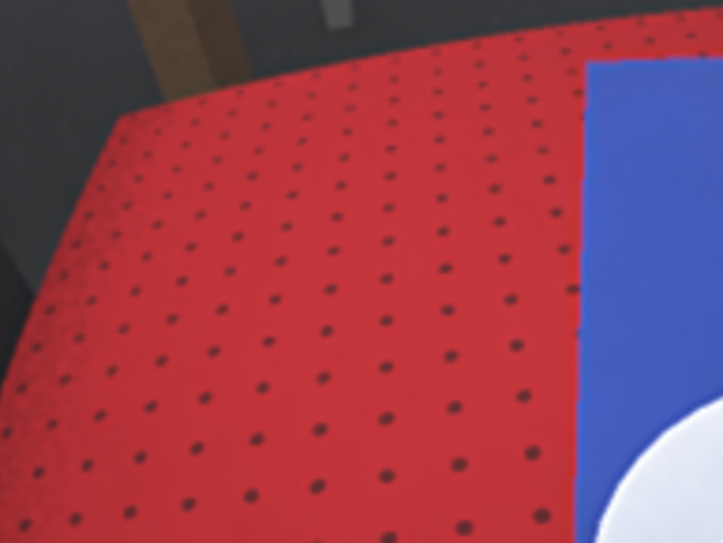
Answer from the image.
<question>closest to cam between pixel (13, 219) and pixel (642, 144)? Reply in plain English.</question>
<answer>In this photo, of pixel (13, 219) and pixel (642, 144), the one closer to the camera is pixel (642, 144).</answer>
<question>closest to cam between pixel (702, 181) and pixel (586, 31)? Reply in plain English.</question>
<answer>In this photo, of pixel (702, 181) and pixel (586, 31), the one closer to the camera is pixel (702, 181).</answer>
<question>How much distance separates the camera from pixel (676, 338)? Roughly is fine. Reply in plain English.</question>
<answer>Seen from the camera, pixel (676, 338) lies at a depth of 32 centimetres.</answer>
